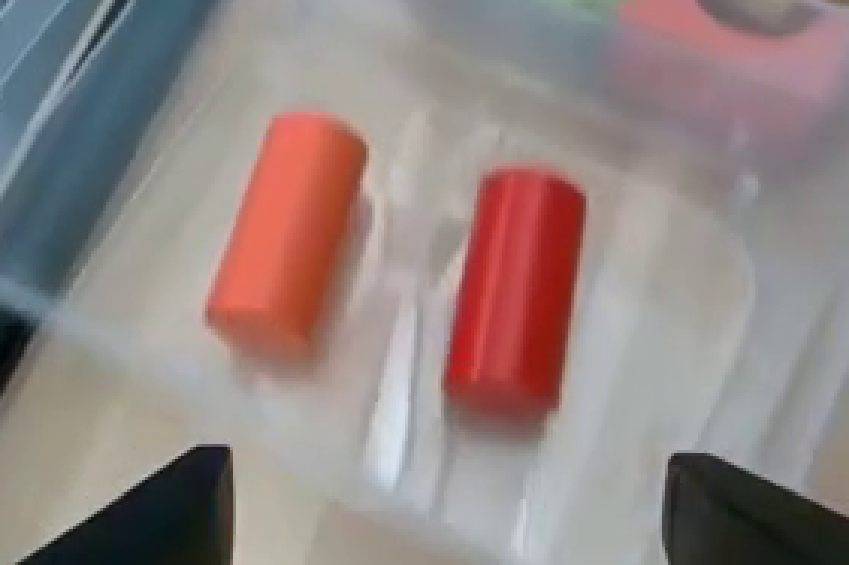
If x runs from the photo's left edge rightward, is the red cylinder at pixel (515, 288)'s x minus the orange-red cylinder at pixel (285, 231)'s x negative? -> no
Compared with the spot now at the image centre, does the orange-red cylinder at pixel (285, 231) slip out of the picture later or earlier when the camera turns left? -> later
